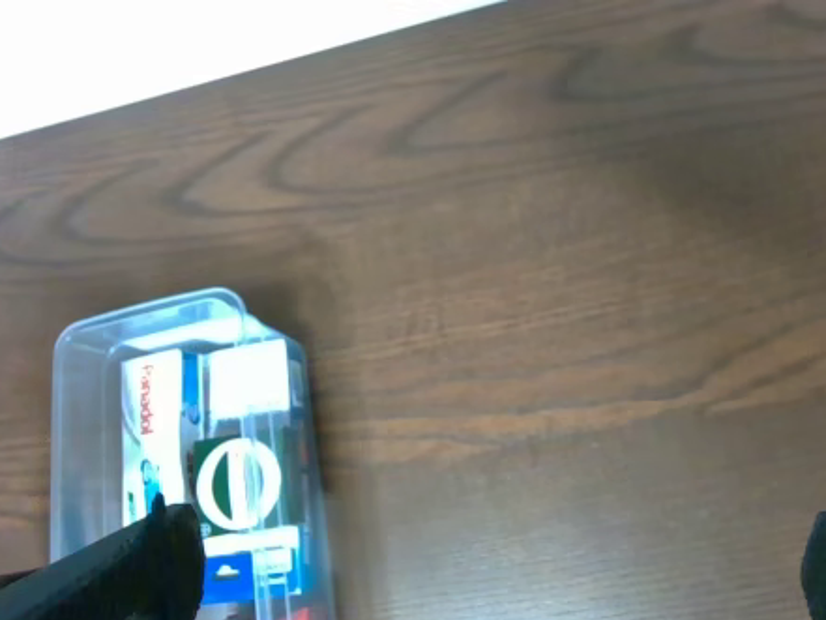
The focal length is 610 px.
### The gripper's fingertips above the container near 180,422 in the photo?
No.

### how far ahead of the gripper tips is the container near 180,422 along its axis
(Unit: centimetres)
26.1 cm more.

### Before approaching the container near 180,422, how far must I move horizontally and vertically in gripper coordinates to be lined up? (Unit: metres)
You'd move 0.211 m to the left and 0.144 m down.

